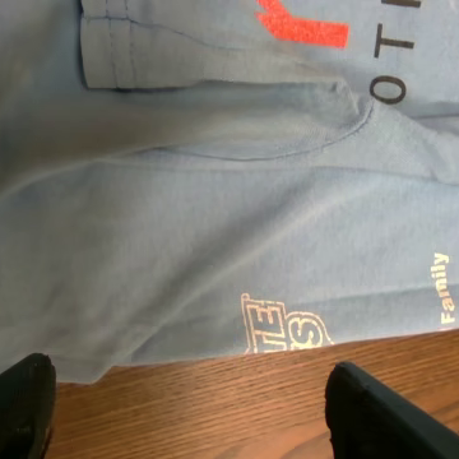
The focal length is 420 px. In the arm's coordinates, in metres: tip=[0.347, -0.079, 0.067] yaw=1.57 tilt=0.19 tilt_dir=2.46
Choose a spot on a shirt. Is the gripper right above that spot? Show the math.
Shirt: pixel (166, 230)
Going straight down, the gripper lands at: (169, 256)
Gap right in the image: about -0.001 m
Gap up in the image: about 0.012 m
Image right, in the arm's axes = (cos(yaw), sin(yaw)) = (cos(1.57), sin(1.57)) = (0.001, 1.000)
Image up, in the arm's axes = (-sin(yaw), cos(yaw)) = (-1.000, 0.001)
Move = gap right * image right + gap up * image up = -0.001 * (0.001, 1.000) + 0.012 * (-1.000, 0.001) = (-0.012, -0.001) m
New position = tip + move = (0.347, -0.079) + (-0.012, -0.001) = (0.335, -0.080) m
Length of the move = sqrt((-0.012)^2 + (-0.001)^2) = 0.012 m
Lined up (within 0.02 m)? 0.012 < 0.02, so yes
